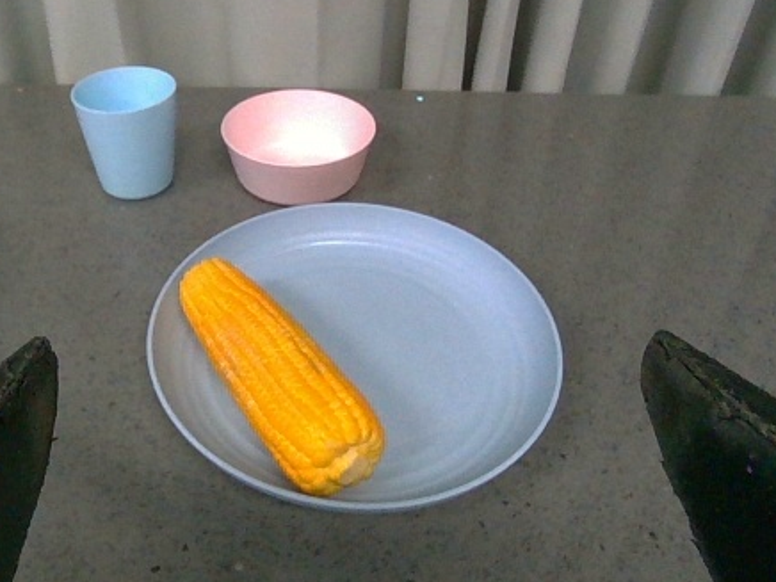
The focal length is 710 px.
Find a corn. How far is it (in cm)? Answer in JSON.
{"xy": [280, 372], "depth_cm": 34.1}
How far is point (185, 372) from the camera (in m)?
0.38
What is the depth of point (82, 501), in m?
0.34
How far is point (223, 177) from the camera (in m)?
0.57
